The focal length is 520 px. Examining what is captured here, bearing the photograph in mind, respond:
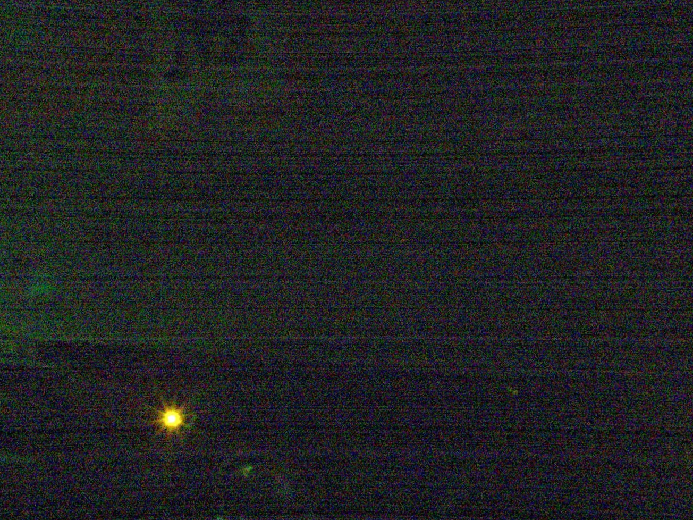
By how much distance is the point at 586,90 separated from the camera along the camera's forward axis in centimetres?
163

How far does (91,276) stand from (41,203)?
63 cm

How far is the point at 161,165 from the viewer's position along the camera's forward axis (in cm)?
252

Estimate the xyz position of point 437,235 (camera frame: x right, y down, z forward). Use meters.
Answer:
(0.32, -0.08, 1.86)

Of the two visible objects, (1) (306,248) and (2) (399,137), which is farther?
(1) (306,248)

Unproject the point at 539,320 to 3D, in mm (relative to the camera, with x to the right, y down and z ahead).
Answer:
(597, 180, 1641)

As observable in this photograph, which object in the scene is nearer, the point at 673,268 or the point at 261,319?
the point at 673,268

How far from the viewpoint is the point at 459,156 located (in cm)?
179

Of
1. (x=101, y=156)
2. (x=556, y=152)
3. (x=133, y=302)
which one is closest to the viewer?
(x=556, y=152)

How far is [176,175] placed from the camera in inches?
97.3

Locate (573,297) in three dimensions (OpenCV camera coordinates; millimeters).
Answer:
(684, 111, 1607)

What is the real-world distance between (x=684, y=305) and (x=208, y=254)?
178 centimetres

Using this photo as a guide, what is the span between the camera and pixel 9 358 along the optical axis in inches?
133

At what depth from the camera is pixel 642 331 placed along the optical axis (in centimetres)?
152

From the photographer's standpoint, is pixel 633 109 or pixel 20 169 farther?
pixel 20 169

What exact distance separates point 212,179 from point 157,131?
551mm

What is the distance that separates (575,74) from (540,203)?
0.38 metres

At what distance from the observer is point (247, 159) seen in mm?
2259

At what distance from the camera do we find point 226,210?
7.59ft

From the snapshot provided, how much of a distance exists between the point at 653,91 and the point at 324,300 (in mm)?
1237

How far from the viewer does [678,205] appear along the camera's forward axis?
1.52 m

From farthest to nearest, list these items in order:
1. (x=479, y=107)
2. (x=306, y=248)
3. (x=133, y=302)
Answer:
(x=133, y=302) > (x=306, y=248) > (x=479, y=107)

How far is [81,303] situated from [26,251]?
617 millimetres
